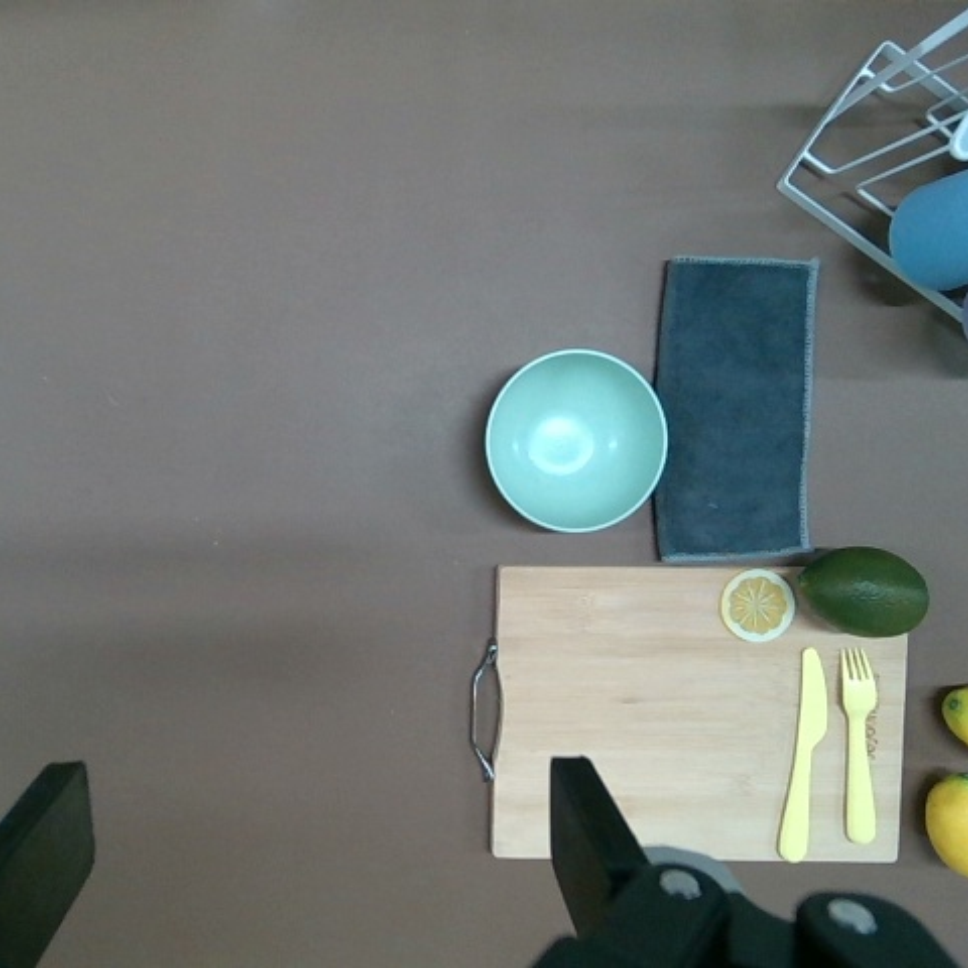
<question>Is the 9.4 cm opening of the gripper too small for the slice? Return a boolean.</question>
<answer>False</answer>
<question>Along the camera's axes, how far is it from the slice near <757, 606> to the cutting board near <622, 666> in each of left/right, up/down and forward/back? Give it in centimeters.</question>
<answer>Left 10.6 cm, down 4.8 cm and forward 0.5 cm.</answer>
